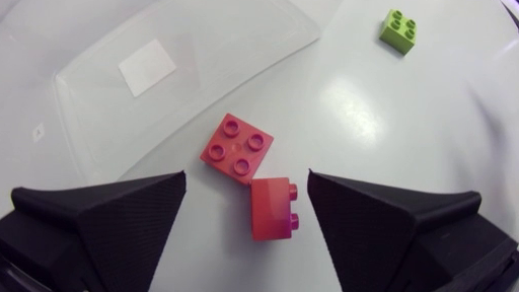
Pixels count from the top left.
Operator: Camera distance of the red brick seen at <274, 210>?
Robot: About 110 millimetres.
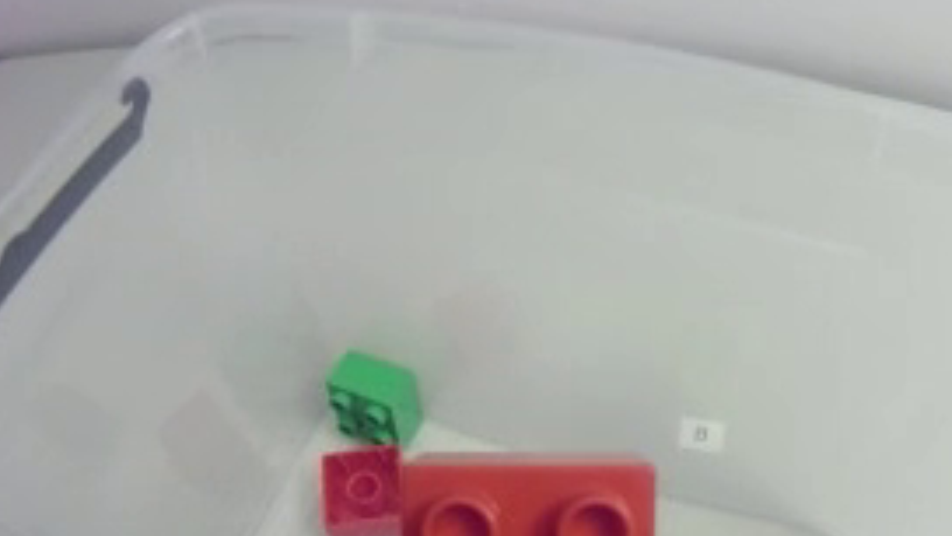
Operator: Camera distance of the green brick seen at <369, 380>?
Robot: About 311 millimetres.
